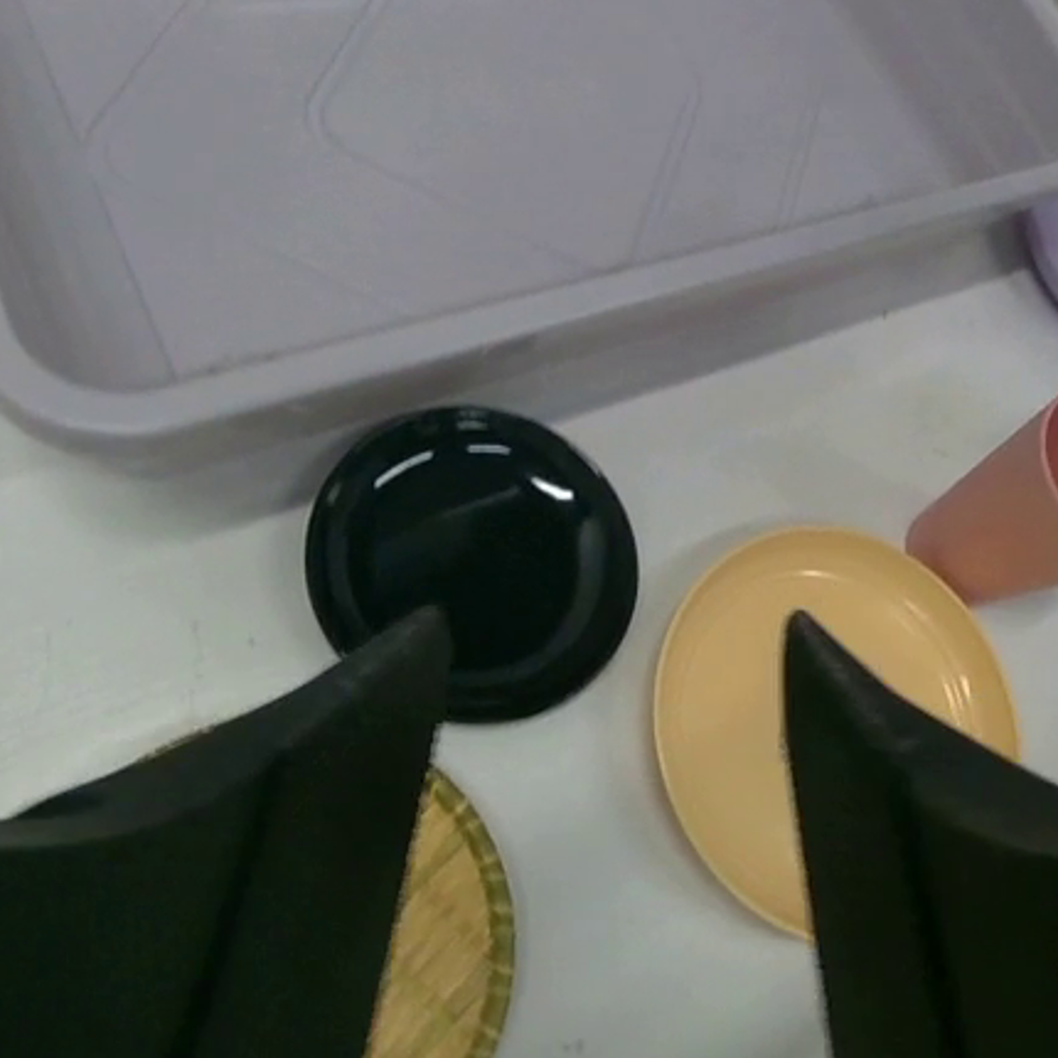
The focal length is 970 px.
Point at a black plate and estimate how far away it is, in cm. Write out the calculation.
Position in the image: (468, 513)
Edges: (332, 475), (619, 643)
Span in the image = √((619 − 332)² + (643 − 475)²) = 333 px
Physical span ≈ 14.8 cm
Distance from the camera = focal length × physical span ÷ span in the image = 970 × 14.8 ÷ 333 = 43.1 cm
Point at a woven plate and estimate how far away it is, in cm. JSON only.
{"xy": [453, 950], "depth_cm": 37.6}
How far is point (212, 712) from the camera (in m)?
0.389
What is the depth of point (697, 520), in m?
0.500
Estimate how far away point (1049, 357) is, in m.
0.637
